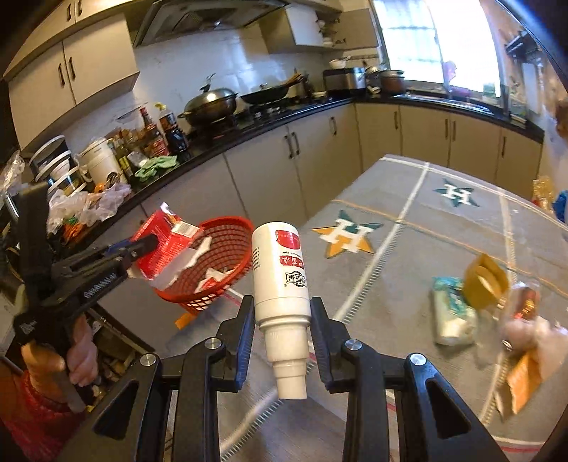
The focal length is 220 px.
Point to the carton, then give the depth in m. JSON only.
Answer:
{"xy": [163, 241], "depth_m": 0.220}

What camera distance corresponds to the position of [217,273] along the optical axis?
465mm

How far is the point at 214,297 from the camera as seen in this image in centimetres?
29.3

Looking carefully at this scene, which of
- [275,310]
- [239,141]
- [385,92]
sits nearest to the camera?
[275,310]

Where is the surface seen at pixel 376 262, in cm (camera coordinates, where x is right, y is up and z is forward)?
(12.4, -2.2, 26.1)

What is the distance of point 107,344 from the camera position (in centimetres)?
77.8

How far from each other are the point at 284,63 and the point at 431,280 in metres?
1.940

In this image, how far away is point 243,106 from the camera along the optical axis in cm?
128.8

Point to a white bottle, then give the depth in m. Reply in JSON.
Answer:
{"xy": [282, 274], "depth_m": 0.116}

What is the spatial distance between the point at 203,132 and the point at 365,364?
1.220m

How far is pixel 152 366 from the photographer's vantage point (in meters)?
0.061

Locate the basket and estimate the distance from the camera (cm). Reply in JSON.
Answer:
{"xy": [227, 263], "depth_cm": 47.9}

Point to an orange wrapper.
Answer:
[525,377]

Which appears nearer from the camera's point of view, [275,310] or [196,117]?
[275,310]

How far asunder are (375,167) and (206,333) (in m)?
0.476

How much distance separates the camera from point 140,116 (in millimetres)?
848

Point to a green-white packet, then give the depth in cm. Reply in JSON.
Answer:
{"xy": [451, 313], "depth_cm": 16.3}

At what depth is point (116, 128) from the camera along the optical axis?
78.2 centimetres

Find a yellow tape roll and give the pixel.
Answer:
(485, 284)

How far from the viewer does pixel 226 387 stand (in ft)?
0.214

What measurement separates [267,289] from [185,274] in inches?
14.27

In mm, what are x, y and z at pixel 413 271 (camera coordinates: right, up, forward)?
(169, -33, 236)

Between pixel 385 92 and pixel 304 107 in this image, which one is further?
pixel 385 92
